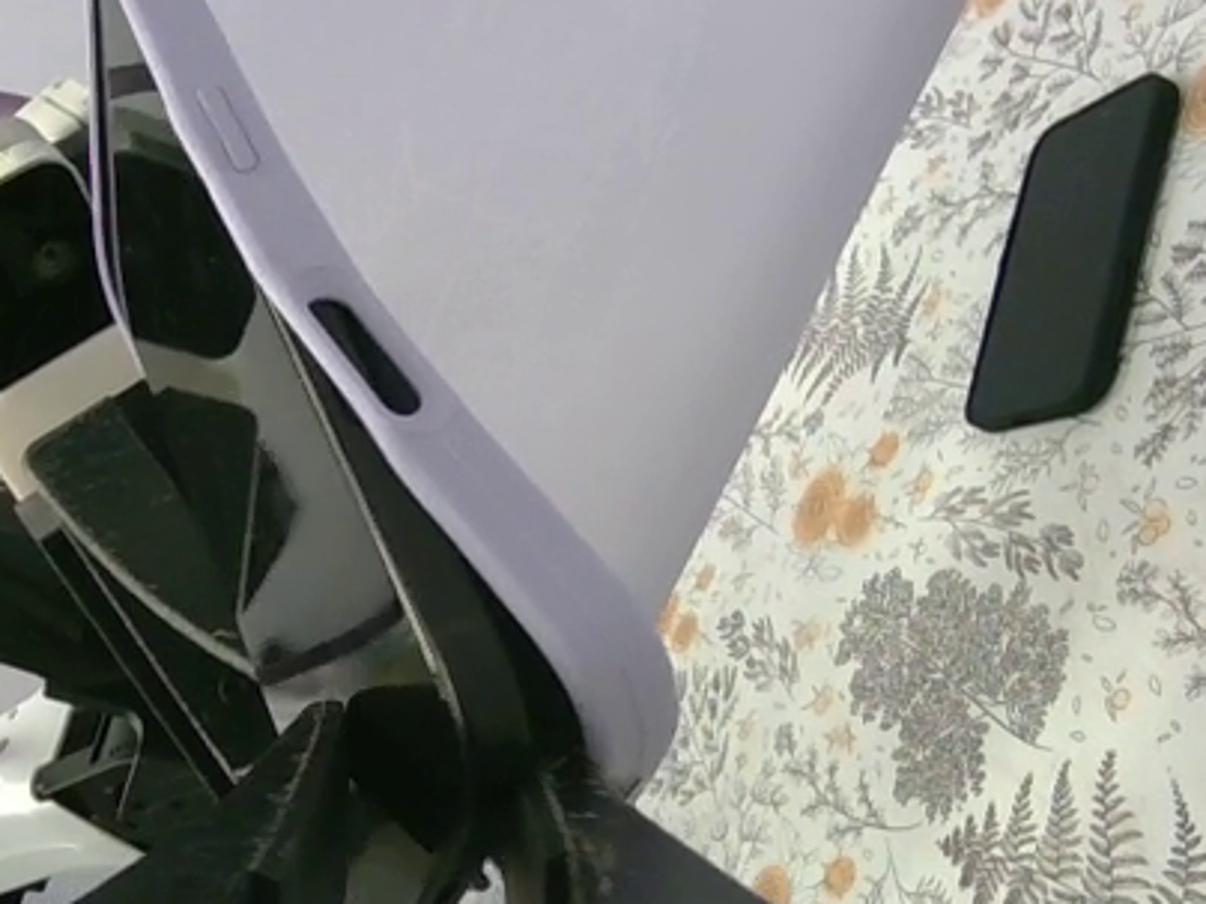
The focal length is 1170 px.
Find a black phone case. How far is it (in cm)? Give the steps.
Location: (1153, 90)
Edges: (1032, 426), (1114, 90)
Span in pixels = sqrt((1114 - 1032)**2 + (426 - 90)**2) = 346 px
True span ~ 15.5 cm
Distance = focal length * true span / span in pixels = 1170 * 15.5 / 346 = 52.4 cm
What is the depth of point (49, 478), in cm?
22.2
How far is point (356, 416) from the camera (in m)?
0.126
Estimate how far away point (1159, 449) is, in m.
0.433
